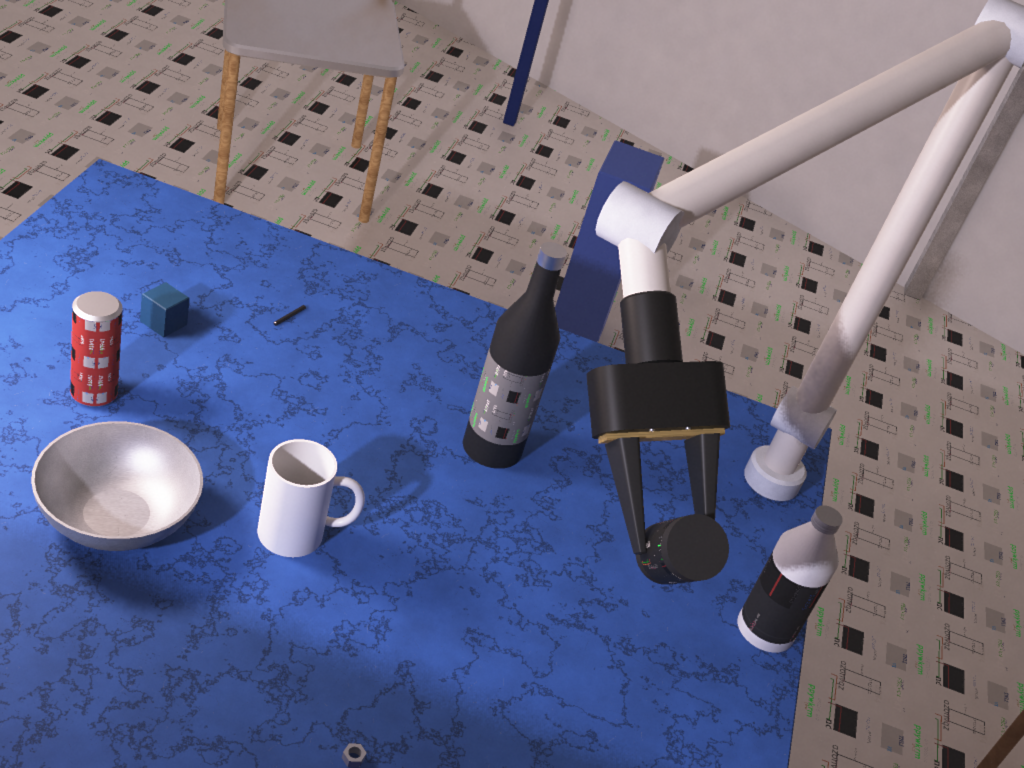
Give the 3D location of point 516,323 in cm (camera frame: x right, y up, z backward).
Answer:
(0.5, 6.8, -145.3)

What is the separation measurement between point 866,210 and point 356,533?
2.77m

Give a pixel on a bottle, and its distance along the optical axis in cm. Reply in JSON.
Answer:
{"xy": [684, 550], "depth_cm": 107.8}

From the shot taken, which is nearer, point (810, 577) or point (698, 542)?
point (698, 542)

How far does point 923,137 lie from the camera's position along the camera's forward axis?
3.63 m

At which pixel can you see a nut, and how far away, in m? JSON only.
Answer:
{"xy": [356, 750], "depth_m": 1.223}

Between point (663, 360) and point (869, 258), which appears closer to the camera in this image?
point (663, 360)

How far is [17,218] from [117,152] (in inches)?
16.01

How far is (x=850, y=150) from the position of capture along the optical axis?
377.6cm

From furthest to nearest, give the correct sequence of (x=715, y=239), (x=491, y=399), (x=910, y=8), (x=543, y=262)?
1. (x=715, y=239)
2. (x=910, y=8)
3. (x=491, y=399)
4. (x=543, y=262)

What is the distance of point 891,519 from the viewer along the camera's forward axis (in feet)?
9.90

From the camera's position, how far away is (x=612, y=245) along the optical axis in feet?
9.84

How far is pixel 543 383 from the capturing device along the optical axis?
4.948 feet

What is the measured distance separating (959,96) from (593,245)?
1.66 meters

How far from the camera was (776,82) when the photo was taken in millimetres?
3825

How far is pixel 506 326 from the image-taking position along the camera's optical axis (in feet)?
4.80

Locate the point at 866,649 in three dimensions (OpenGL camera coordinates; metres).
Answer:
(0.737, -0.552, -2.680)

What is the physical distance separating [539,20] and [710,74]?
0.56 m

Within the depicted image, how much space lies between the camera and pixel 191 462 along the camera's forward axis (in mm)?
1392
